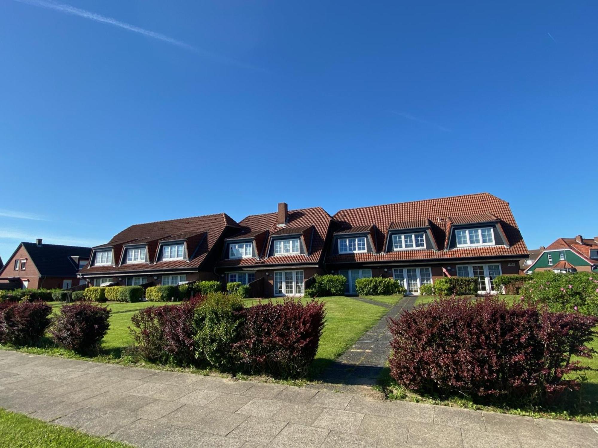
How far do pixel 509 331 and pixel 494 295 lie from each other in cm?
140

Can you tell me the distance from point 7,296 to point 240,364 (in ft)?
92.7

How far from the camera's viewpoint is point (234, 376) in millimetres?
6531

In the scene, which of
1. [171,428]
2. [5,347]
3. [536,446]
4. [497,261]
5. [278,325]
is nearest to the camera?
[536,446]

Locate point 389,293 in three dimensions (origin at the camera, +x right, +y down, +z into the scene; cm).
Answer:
(654, 508, 2370)

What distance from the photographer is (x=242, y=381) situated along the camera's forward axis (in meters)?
6.23

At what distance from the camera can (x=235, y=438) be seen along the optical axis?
409 centimetres

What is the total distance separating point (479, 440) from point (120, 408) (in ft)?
16.9

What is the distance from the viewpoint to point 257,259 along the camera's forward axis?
28297 millimetres

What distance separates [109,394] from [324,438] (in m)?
4.19

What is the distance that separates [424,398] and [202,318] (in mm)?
4467

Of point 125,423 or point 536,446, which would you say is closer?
point 536,446

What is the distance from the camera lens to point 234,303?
6.81m

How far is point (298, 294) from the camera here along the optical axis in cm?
2639

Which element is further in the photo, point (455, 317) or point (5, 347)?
point (5, 347)

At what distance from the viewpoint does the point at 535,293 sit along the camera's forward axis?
436 inches

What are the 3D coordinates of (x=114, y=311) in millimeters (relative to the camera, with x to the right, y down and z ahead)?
(-11504, 5431, 20312)

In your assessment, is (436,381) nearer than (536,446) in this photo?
No

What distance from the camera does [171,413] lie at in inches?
193

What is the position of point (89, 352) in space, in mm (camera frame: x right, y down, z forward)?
(-5846, 3575, 9102)

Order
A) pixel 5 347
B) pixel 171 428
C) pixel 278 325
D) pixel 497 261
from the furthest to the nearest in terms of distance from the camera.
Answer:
1. pixel 497 261
2. pixel 5 347
3. pixel 278 325
4. pixel 171 428

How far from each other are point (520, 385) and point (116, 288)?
30.5m

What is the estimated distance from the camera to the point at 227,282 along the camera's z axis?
28984mm
